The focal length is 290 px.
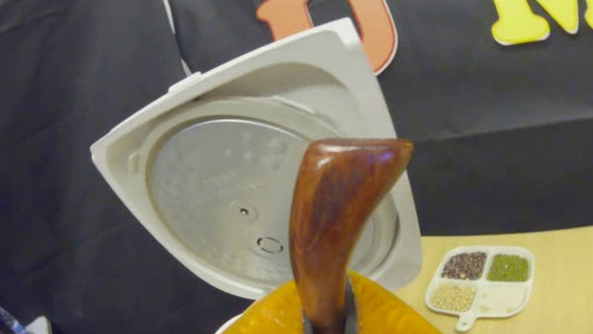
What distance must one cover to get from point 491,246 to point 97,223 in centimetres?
97.6

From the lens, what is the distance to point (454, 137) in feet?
1.50

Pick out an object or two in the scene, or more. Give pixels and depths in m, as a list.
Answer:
- wooden spoon (336, 210): 0.083 m

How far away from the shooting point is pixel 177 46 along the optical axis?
670mm

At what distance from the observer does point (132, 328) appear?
66.0 cm

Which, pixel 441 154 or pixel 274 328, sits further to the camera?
pixel 441 154

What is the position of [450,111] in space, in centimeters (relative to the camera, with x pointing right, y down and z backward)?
(27.4, -11.3, -44.5)

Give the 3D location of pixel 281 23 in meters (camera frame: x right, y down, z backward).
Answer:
(-0.039, -0.341, -0.525)

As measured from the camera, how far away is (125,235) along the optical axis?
0.74m

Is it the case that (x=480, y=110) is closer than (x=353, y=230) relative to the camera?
No

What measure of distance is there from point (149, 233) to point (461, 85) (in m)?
0.95

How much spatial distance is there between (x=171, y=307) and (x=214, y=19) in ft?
3.28

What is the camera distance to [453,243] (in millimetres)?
451

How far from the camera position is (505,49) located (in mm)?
353

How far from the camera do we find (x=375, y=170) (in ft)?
0.26

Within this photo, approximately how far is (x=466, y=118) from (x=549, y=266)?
332 mm

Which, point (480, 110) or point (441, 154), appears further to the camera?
point (441, 154)

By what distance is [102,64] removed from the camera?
58.6cm
